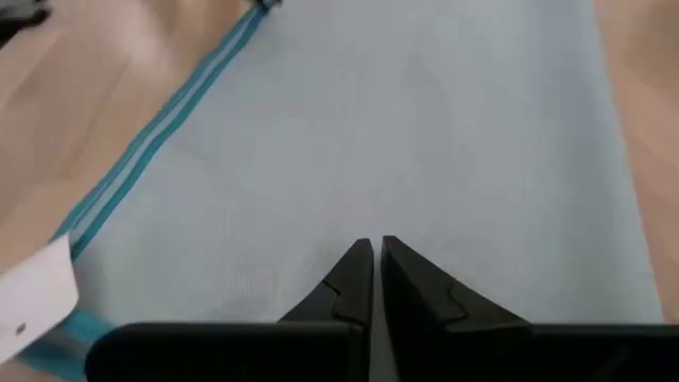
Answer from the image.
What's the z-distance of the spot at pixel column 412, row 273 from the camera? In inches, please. Looking through the camera, the spot at pixel column 412, row 273 is about 3.1 in away.
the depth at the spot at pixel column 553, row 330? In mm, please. In camera coordinates, the spot at pixel column 553, row 330 has a depth of 35 mm.
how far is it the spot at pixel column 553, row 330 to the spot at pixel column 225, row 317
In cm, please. Between the spot at pixel column 553, row 330 and the spot at pixel column 225, row 317, the distance is 11.3 cm.
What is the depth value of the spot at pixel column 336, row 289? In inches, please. From the lens, the spot at pixel column 336, row 289 is about 2.8 in away.
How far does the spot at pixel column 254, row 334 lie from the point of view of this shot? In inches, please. The spot at pixel column 254, row 334 has a depth from the camera of 1.4 in.
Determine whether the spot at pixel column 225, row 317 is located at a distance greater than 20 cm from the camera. Nope.
